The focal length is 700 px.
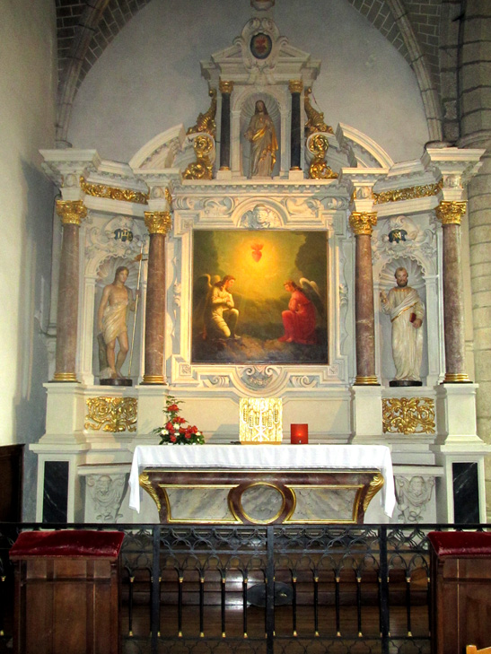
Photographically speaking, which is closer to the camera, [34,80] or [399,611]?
[399,611]

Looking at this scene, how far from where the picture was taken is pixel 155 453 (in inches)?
288

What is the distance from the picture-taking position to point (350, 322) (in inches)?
364

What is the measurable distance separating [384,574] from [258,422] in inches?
138

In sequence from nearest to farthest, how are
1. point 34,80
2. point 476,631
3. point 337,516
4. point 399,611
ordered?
point 476,631 < point 399,611 < point 337,516 < point 34,80

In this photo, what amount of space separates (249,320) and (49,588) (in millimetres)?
5011

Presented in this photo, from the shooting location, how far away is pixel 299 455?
284 inches

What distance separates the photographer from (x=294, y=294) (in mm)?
9250

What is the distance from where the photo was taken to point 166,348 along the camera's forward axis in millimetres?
9227

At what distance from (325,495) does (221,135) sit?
5038 mm

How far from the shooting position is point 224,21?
1027 centimetres

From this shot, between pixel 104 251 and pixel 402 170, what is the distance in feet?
13.1

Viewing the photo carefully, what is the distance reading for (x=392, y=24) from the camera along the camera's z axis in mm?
10070

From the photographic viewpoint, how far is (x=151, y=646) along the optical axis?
476cm

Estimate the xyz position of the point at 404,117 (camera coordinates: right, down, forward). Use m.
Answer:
(2.25, -2.97, 10.00)

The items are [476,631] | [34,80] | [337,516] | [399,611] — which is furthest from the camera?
[34,80]

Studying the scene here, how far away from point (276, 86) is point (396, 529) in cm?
681

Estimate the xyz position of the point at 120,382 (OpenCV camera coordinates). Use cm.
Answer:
(-158, 71, 895)

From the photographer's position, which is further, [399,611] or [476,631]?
[399,611]

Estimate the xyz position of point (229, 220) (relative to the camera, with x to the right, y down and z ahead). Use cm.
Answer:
(-22, -143, 945)

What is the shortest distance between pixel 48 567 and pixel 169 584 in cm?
183

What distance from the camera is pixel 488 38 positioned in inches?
376

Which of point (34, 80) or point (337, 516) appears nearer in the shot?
point (337, 516)
